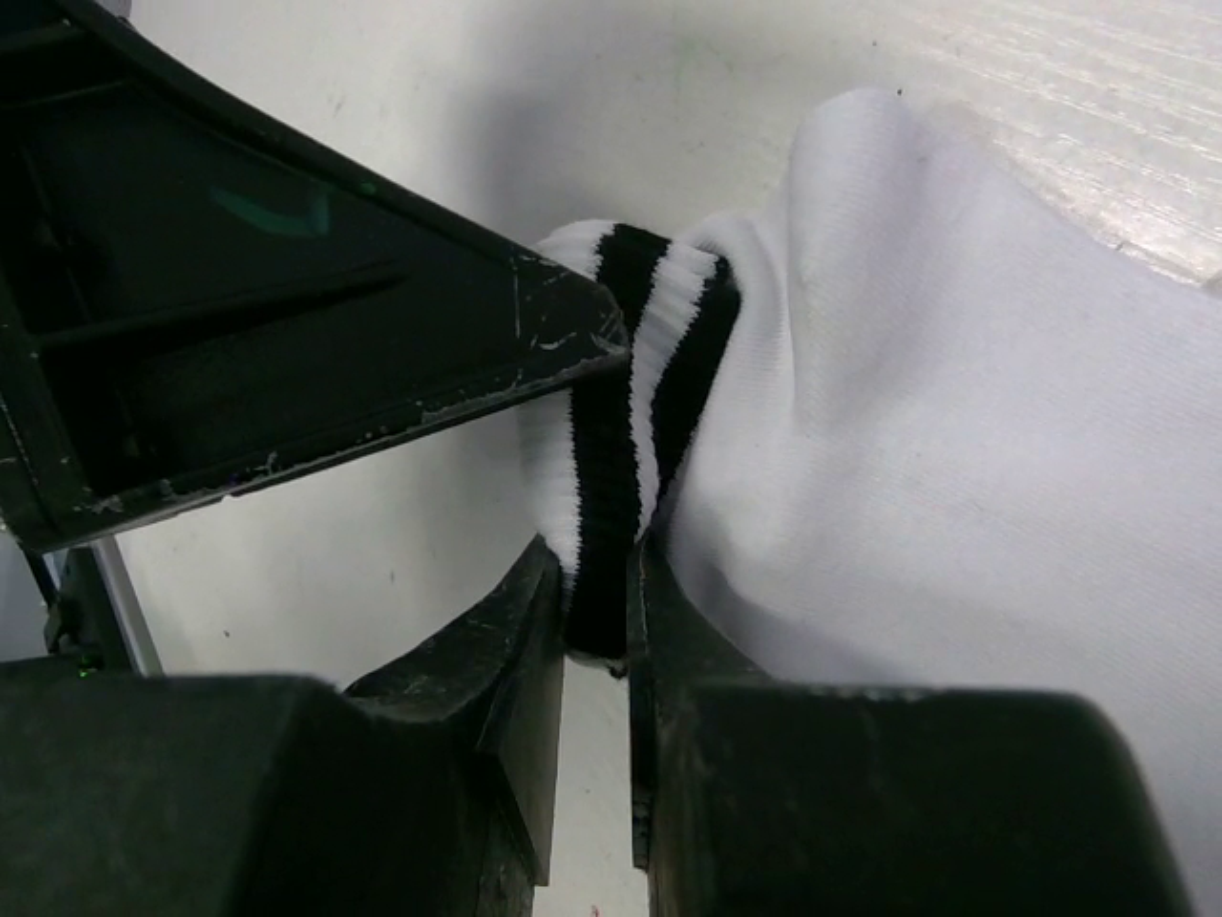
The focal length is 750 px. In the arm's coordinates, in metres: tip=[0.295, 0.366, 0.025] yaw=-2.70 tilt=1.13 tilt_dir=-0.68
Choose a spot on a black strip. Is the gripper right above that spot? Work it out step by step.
Black strip: at (684, 386)
Spot straight below the gripper: (647, 545)
Error right in the picture ≈ 0.020 m
Error up in the picture ≈ 0.030 m
Picture right, in the arm's axes = (cos(yaw), sin(yaw)) = (cos(-2.70), sin(-2.70)) = (-0.904, -0.427)
Picture up, in the arm's axes = (-sin(yaw), cos(yaw)) = (0.427, -0.904)
Move = error right × picture right + error up × picture up = 0.020 × (-0.904, -0.427) + 0.030 × (0.427, -0.904) = (-0.005, -0.036) m
Goal = tip + move = (0.295, 0.366) + (-0.005, -0.036) = (0.290, 0.330) m
Length of the move = √((-0.005)² + (-0.036)²) = 0.036 m
Lined up (within 0.02 m)? 0.036 ≥ 0.02, so no
